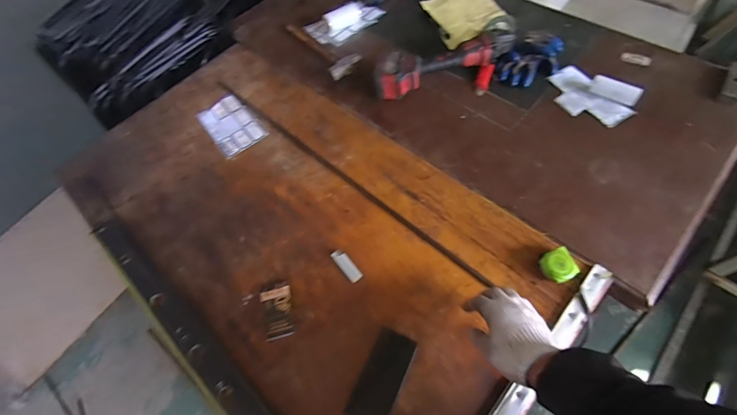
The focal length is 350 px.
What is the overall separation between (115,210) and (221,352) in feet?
1.559

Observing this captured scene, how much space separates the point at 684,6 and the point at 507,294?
1.811m

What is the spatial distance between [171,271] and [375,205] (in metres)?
0.456

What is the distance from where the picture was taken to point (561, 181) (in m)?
0.773

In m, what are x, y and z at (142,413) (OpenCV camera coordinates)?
(-0.829, 0.755, 1.306)

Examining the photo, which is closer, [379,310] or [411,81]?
[379,310]

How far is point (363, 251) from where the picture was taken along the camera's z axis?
2.435 feet

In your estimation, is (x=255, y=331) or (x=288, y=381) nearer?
(x=288, y=381)

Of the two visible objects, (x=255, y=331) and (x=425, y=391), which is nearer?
(x=425, y=391)

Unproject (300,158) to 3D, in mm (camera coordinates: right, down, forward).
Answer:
(-166, -121, 869)

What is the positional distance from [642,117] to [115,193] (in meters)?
1.290

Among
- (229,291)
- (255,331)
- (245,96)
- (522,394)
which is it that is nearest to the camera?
(522,394)

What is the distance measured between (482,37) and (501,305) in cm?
68.9

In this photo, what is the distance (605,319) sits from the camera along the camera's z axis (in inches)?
52.13

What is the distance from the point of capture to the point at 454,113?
0.904 m

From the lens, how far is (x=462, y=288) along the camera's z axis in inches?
26.54

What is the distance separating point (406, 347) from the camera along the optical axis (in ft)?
2.105

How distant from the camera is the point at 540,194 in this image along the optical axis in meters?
0.766

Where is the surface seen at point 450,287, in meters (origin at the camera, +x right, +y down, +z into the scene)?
(0.157, 0.153, 0.681)

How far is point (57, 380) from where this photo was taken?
1391 mm

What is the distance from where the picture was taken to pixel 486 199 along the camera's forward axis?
2.534 feet

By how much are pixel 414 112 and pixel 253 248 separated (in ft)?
1.688

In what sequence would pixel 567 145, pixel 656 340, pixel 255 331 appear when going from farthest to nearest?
1. pixel 656 340
2. pixel 567 145
3. pixel 255 331
